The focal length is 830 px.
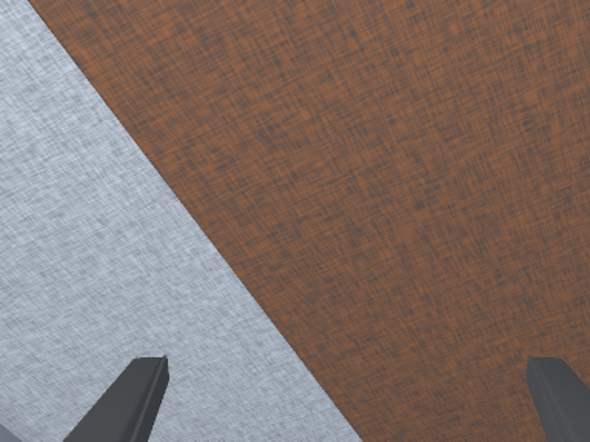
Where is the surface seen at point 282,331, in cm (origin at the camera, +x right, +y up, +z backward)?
(-0.9, -7.9, -59.3)

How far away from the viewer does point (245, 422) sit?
175.4 cm

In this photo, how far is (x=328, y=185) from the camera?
0.515 m

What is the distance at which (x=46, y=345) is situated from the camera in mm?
1579

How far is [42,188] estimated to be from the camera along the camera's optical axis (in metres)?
1.356

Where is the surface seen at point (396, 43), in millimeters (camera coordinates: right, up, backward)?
(56, 97, -458)

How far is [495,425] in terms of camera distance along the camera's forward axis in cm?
67.5

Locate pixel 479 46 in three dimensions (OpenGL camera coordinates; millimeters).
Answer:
(102, 96, -461)

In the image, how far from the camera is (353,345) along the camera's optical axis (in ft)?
1.988

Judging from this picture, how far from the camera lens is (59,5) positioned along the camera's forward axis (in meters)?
0.436

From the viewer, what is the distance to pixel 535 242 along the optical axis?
1.813 feet

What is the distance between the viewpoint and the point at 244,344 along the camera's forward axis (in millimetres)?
1604

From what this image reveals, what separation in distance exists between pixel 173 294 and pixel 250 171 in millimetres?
1040
